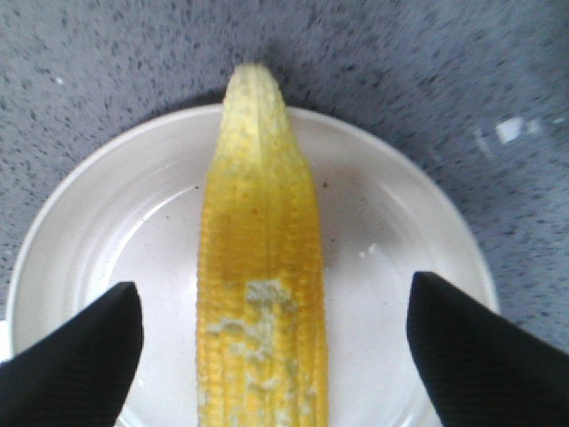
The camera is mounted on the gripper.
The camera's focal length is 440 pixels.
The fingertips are 8 centimetres off the counter.
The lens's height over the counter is 19 centimetres.
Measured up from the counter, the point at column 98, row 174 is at 2 centimetres.
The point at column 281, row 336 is 5 centimetres above the counter.
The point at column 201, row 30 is 0 centimetres above the counter.
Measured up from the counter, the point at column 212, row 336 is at 5 centimetres.
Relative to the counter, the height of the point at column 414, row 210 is 2 centimetres.
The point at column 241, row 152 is 5 centimetres above the counter.
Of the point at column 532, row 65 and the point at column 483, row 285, the point at column 532, row 65 is lower.
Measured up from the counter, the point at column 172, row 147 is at 2 centimetres.
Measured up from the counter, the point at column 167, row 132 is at 2 centimetres.
